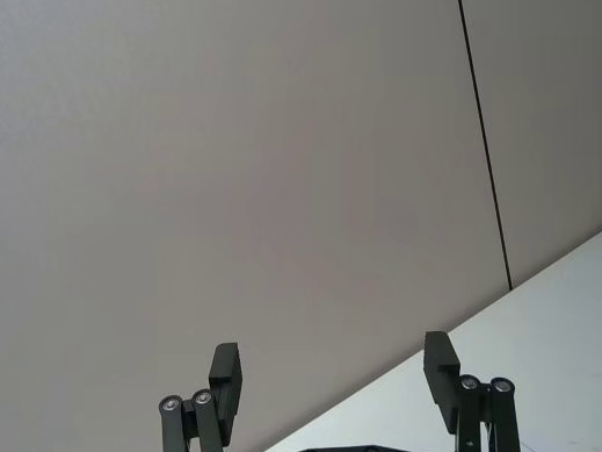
is the spot at pixel 381,436 closer than 920 mm to the camera
(Y/N)

Y

Estimate how far from the lens the spot at pixel 104,80 is. Answer in mm.

330 mm

How far does the camera sit from the spot at pixel 309,229? Answer in mm.

430 mm

Could you estimate how far the spot at pixel 154,44 is from the camera? Answer in mm.

340 mm

Which of the spot at pixel 411,381 and the spot at pixel 117,93 is at the front, depth-wise?

The spot at pixel 117,93

Under 1000 mm from the camera, the spot at pixel 501,195? (Y/N)

Y

Measure the straight-line distance from the spot at pixel 411,381 to the spot at pixel 309,229. Answer in mm.

185 mm

